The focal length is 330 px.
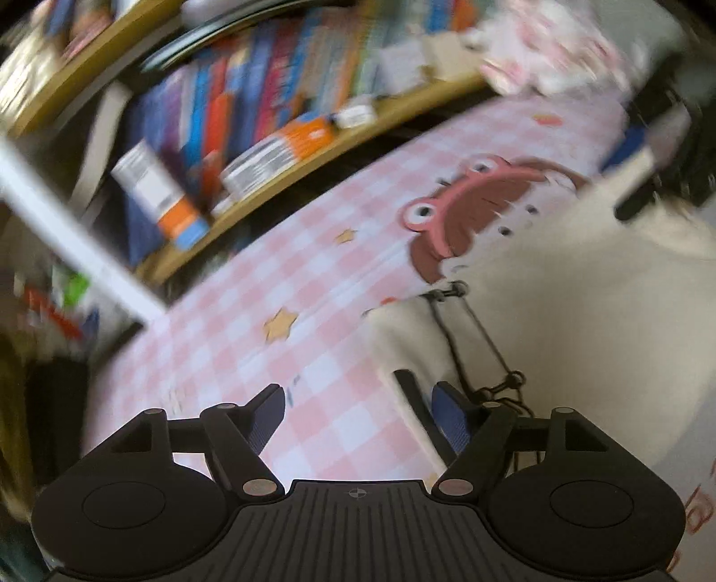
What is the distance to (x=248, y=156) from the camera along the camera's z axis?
0.37 metres

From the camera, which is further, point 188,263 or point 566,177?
point 188,263

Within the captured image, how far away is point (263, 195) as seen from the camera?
1.244ft

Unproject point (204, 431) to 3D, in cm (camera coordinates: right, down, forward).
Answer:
(-4.4, 3.5, 8.5)

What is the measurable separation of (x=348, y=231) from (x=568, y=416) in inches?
11.03

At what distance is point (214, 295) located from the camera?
1.174 ft

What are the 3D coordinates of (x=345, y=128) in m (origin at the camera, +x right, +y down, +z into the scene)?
(-0.018, -0.238, 0.397)

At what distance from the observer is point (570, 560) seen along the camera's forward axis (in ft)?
0.11

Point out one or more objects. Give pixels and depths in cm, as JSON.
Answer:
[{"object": "pink checked tablecloth", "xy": [251, 339], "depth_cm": 29.2}]

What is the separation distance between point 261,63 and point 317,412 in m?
0.40

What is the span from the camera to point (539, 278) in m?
0.18

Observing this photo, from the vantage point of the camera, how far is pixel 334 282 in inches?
11.51

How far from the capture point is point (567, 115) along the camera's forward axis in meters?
0.32

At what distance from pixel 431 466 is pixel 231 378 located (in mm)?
185

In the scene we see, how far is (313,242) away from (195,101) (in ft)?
0.80

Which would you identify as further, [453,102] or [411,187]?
[453,102]

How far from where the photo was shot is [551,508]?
0.150 feet

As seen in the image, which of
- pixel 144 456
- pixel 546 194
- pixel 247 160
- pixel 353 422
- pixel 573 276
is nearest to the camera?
pixel 144 456
